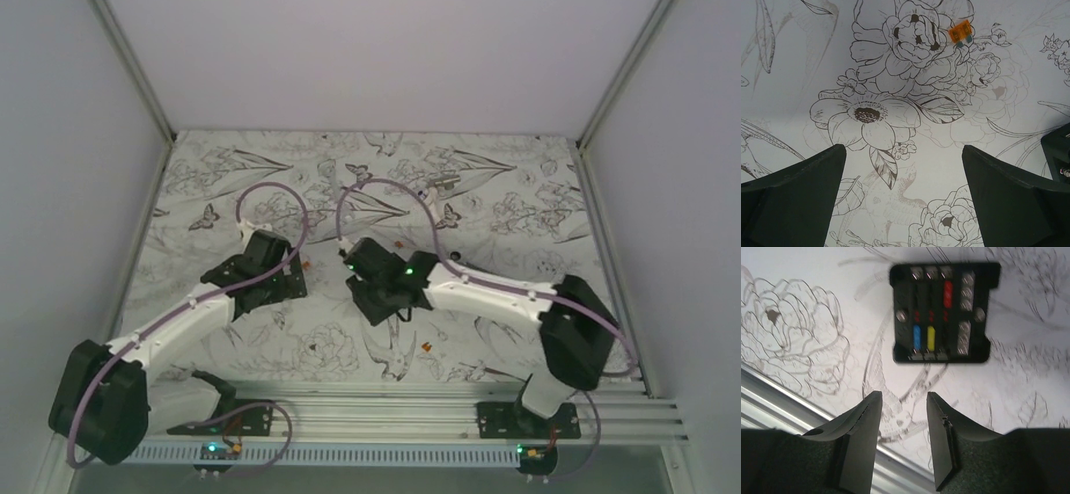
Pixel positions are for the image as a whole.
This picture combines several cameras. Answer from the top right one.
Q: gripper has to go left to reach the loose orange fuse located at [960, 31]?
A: no
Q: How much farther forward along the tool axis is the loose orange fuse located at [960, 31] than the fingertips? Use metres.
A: The loose orange fuse located at [960, 31] is 0.091 m ahead.
